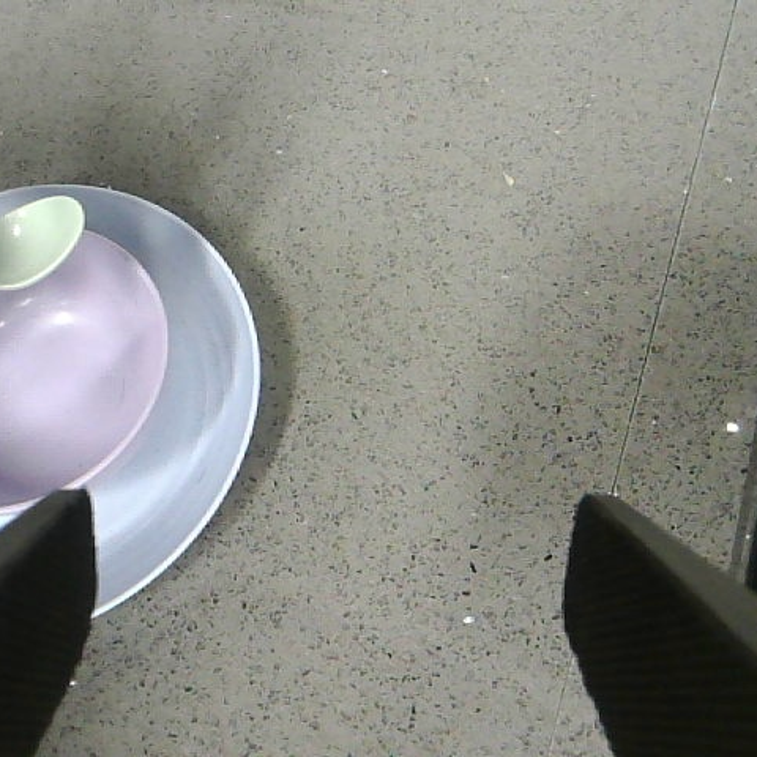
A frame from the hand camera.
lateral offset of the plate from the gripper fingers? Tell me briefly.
83 mm left, roughly.
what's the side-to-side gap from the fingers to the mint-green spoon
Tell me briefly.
Just about 127 mm left.
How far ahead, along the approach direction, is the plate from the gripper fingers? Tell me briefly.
217 mm ahead.
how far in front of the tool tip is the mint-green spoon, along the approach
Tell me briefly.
About 211 mm.
